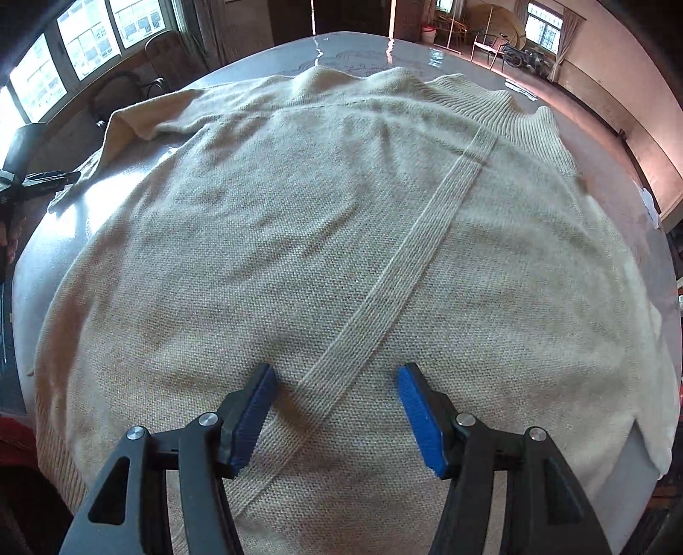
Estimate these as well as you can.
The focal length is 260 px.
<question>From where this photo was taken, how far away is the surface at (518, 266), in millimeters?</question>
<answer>151</answer>
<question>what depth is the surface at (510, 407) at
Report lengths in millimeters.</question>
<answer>117</answer>
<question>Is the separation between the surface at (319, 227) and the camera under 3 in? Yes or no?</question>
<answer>No</answer>
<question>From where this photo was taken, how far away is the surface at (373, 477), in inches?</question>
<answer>4.2</answer>
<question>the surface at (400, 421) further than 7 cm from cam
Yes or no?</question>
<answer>Yes</answer>
